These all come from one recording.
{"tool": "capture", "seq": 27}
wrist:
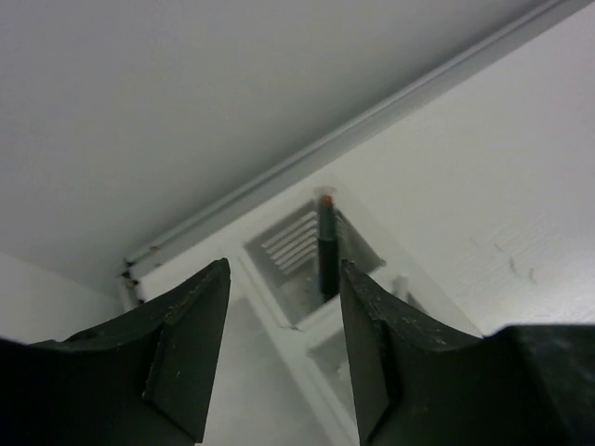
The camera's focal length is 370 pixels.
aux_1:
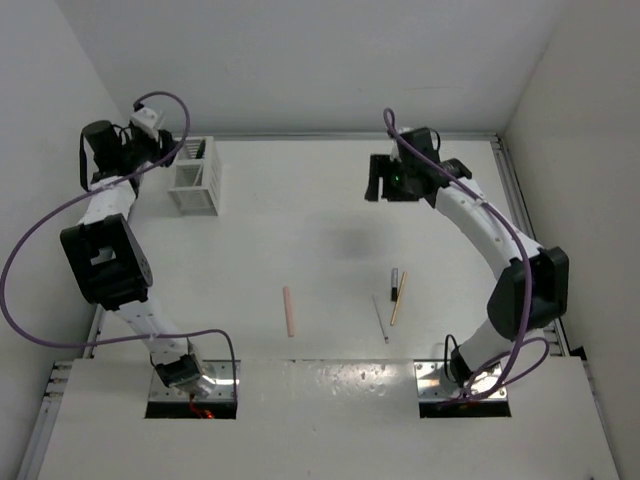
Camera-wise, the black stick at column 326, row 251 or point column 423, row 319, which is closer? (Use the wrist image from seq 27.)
point column 423, row 319
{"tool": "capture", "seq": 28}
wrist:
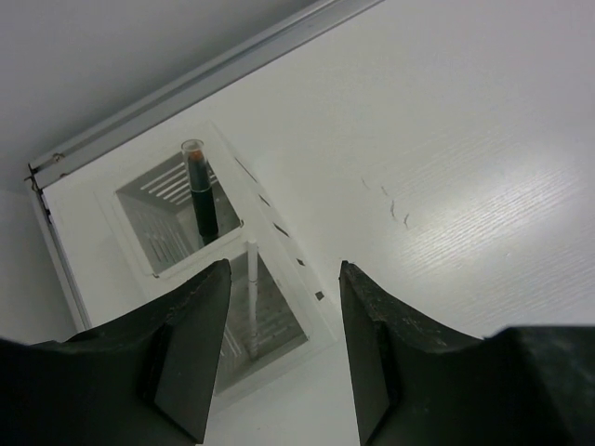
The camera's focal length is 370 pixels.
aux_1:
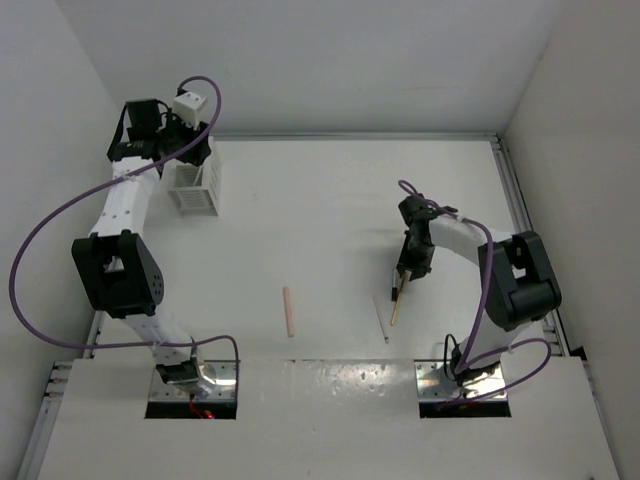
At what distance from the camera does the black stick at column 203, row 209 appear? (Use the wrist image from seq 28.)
289 mm
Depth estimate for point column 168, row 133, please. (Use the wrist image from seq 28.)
421 mm
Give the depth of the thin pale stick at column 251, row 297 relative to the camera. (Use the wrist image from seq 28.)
287 mm
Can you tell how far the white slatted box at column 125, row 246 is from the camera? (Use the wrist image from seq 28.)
267 mm
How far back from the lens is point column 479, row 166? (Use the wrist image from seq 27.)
397 mm
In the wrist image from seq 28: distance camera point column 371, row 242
372 mm
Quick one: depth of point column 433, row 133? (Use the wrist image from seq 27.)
432 mm
